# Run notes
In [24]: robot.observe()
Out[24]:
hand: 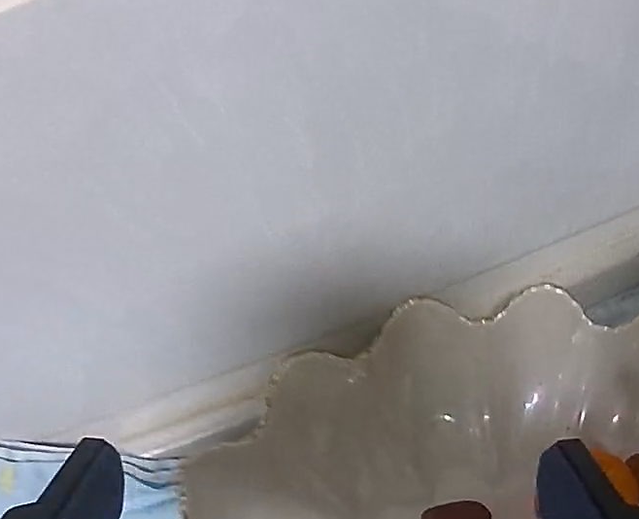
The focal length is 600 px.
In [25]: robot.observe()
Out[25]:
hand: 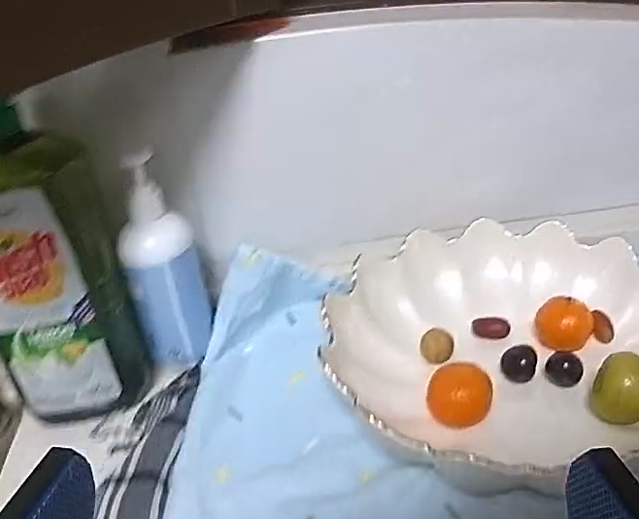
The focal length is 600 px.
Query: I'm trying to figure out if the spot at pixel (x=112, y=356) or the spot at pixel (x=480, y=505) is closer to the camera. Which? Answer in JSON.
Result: {"answer": "spot at pixel (x=480, y=505)"}
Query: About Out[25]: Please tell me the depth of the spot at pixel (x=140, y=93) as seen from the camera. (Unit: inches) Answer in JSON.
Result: {"answer_in": 17.3}
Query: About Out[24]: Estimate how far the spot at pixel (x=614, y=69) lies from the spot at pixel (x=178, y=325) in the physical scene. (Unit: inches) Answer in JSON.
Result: {"answer_in": 9.0}
